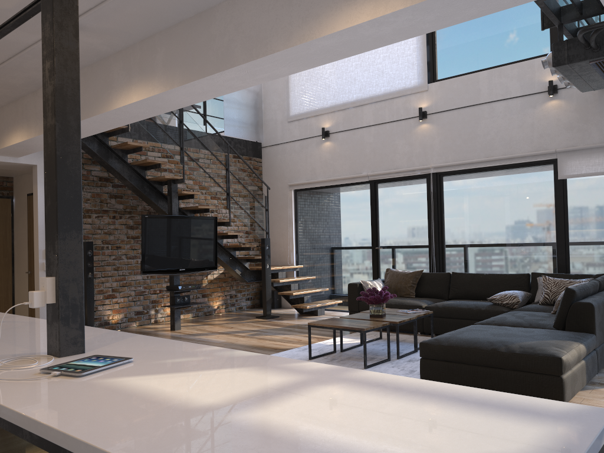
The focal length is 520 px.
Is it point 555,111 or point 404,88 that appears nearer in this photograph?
point 555,111

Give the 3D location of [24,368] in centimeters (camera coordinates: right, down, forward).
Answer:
(-92, 45, 174)

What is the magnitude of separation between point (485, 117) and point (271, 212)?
4.01m

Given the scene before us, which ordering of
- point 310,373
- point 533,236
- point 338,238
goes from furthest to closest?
1. point 338,238
2. point 533,236
3. point 310,373

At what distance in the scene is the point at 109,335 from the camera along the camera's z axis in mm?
2384

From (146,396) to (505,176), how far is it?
6275 mm

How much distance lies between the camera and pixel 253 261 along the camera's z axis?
325 inches

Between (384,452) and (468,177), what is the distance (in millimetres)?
6554

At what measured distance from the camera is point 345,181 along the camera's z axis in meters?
8.24

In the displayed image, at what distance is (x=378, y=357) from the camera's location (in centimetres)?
494

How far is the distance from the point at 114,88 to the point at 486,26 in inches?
197

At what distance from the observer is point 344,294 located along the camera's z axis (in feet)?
27.4

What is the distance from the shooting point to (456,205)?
7176mm

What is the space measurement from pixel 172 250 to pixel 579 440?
6.16m

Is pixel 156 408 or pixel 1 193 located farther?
pixel 1 193

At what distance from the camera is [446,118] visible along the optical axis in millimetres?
7170

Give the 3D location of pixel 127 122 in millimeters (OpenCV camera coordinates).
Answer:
(-1559, -995, 4663)

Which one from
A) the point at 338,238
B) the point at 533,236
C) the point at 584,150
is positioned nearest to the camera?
the point at 584,150

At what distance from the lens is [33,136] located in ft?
16.9

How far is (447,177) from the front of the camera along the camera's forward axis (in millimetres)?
7251

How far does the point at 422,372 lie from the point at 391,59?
5260mm

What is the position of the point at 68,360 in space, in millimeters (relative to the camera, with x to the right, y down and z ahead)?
(-829, 448, 1859)

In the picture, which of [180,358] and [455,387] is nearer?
[455,387]
